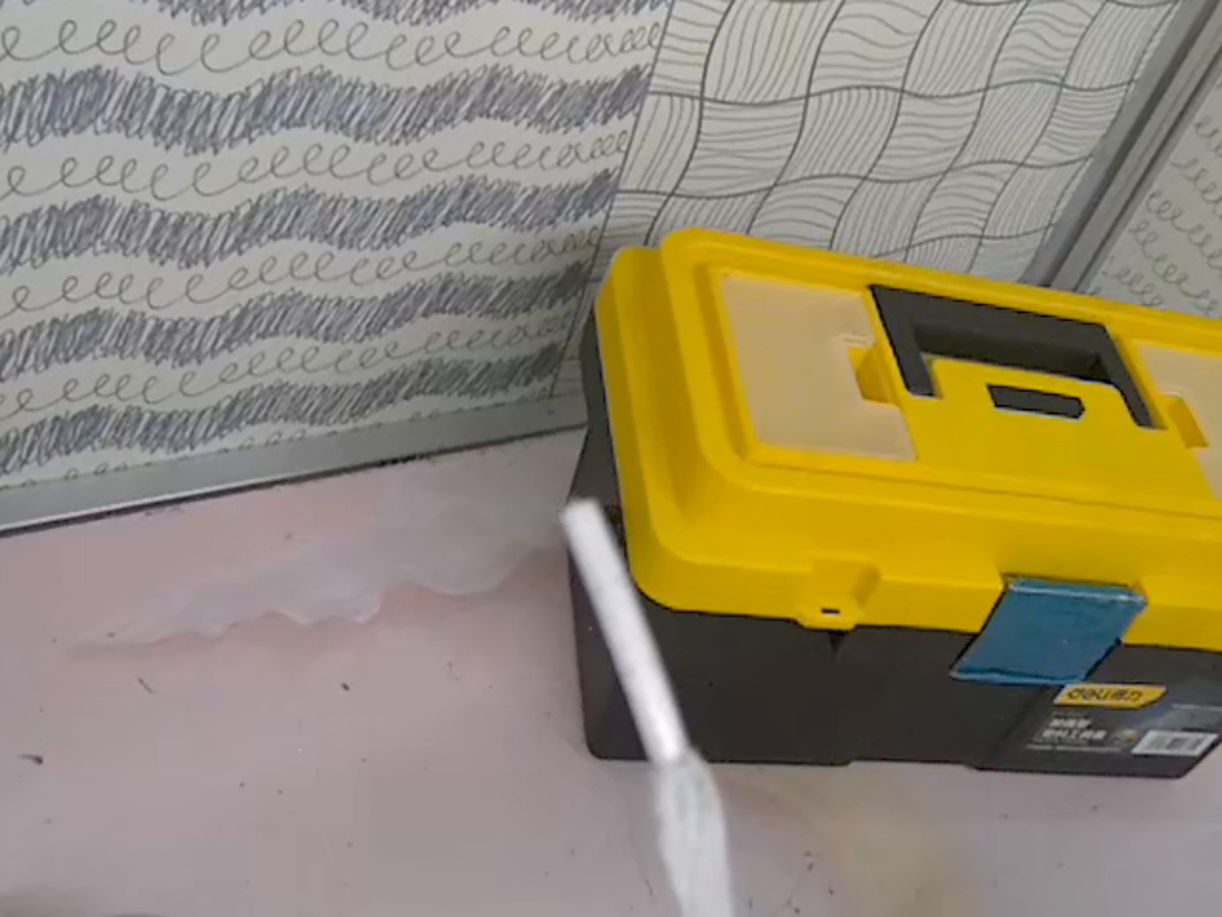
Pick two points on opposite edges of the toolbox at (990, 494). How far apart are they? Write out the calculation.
Actual span ~ 21.6 cm
Endpoints: (981, 764), (998, 283)
Apparent span = sqrt((998 - 981)**2 + (764 - 283)**2) = 481 px
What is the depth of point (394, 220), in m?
0.596
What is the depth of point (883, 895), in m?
0.578
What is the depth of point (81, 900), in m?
0.468
